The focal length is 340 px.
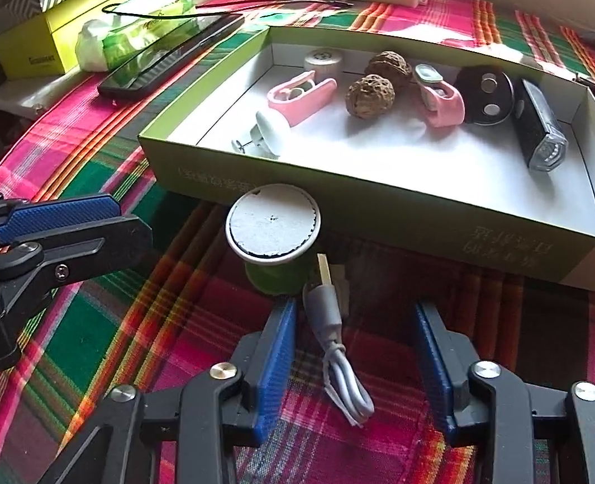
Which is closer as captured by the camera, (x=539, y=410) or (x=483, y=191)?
(x=539, y=410)

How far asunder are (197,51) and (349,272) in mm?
261

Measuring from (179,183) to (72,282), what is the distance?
0.08 m

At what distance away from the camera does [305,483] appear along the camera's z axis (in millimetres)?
96

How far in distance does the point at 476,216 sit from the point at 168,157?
13.3 centimetres

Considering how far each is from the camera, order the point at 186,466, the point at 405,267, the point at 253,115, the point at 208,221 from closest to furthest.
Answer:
the point at 186,466, the point at 405,267, the point at 208,221, the point at 253,115

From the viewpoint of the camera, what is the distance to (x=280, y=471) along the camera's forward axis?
99 millimetres

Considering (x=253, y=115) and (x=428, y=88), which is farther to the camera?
(x=253, y=115)

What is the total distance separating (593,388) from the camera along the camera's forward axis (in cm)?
5.4

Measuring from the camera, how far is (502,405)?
0.06m

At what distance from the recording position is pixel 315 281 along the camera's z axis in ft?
0.41

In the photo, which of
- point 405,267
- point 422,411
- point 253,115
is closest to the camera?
point 422,411

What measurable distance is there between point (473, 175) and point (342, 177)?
0.290ft

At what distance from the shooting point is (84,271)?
3.79 inches

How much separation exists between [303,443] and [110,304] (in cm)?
10.4

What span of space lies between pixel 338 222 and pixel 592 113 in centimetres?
18.6

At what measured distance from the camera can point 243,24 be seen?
0.32 meters

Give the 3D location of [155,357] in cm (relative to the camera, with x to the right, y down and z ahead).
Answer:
(-5.9, 4.7, 12.7)

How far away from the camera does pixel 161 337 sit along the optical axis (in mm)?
132

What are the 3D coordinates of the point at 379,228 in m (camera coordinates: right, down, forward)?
(0.032, -0.005, 0.133)

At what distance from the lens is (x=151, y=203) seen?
177 millimetres

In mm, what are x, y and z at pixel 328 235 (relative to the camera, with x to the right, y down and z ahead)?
(14, -3, 151)

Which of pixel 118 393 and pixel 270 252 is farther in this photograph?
pixel 270 252
